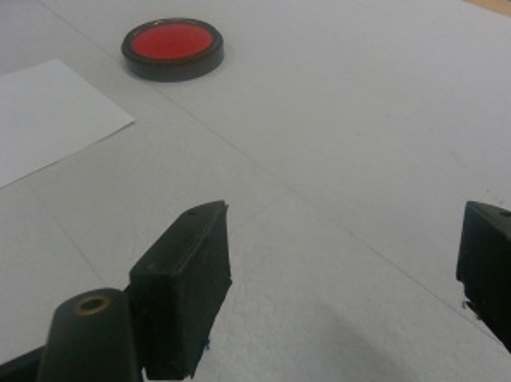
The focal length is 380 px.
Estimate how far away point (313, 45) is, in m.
0.290
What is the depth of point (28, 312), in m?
0.143
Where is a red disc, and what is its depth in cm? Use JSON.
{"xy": [172, 40], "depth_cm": 26.3}
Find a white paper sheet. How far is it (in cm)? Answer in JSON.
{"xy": [28, 117], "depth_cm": 21.9}
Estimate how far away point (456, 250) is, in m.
0.170
